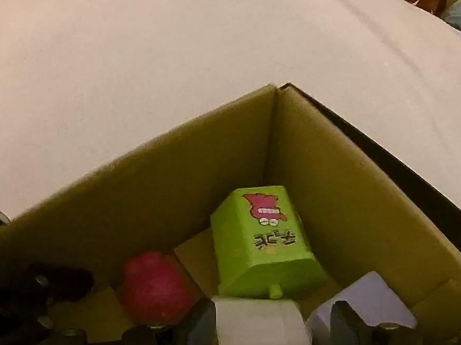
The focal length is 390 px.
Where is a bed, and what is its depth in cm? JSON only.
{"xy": [104, 54], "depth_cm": 35.7}
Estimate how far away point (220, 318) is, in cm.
19.1
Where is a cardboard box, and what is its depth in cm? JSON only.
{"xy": [209, 163], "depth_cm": 19.9}
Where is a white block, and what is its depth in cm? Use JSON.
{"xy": [261, 335], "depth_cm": 19.0}
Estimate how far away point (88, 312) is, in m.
0.21
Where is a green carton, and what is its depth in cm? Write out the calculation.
Position in the image: (261, 241)
Edges: (260, 186), (275, 298)
Size in the image = sqrt((275 - 260)^2 + (298 - 186)^2) = 113 px
Physical size ≈ 6.2 cm
Distance from the camera = focal length * physical size / size in the image = 390 * 6.2 / 113 = 21.4 cm
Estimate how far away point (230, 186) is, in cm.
22.7
